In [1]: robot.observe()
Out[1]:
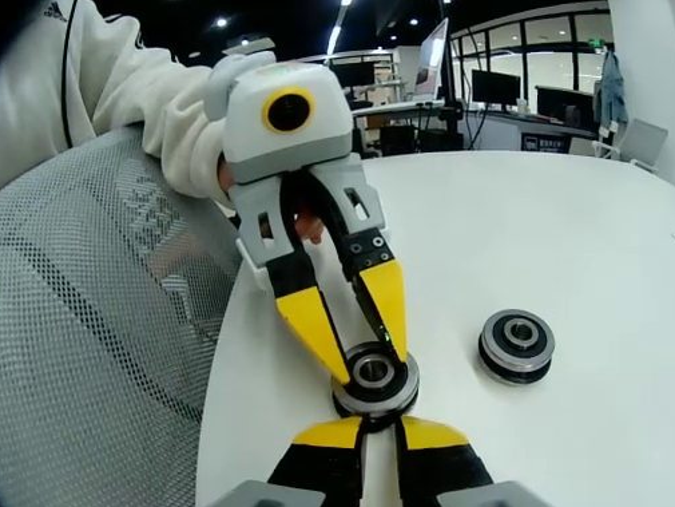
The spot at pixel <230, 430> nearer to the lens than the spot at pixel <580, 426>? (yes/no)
no

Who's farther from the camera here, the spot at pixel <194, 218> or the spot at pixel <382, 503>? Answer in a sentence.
Ranking the spot at pixel <194, 218> and the spot at pixel <382, 503> by depth, the farther comes out as the spot at pixel <194, 218>.

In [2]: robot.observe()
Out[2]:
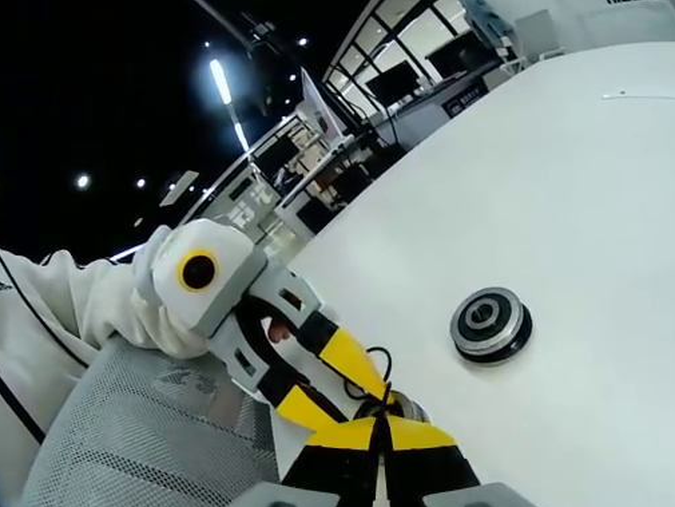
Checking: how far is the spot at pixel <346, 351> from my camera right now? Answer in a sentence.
Along the camera's viewing axis, the spot at pixel <346, 351> is 142 mm out.

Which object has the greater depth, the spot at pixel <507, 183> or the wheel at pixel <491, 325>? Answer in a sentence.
Of the pair the spot at pixel <507, 183> and the wheel at pixel <491, 325>, the one farther out is the spot at pixel <507, 183>.

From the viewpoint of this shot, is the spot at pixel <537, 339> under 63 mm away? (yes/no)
no

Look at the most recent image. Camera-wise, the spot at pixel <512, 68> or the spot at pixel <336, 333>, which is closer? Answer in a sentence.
Out of the spot at pixel <512, 68> and the spot at pixel <336, 333>, closest to the camera is the spot at pixel <336, 333>.

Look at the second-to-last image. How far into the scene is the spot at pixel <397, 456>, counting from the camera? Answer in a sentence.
Seen from the camera, the spot at pixel <397, 456> lies at a depth of 89 mm.

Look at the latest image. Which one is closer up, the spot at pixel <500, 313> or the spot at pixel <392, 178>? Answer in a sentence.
Checking the spot at pixel <500, 313> against the spot at pixel <392, 178>, the one with less depth is the spot at pixel <500, 313>.

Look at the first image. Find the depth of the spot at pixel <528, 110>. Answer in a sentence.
The spot at pixel <528, 110> lies at roughly 1763 mm from the camera.

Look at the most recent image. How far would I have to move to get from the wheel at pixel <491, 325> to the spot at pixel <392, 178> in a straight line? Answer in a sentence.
The distance separating the wheel at pixel <491, 325> and the spot at pixel <392, 178> is roughly 480 mm.

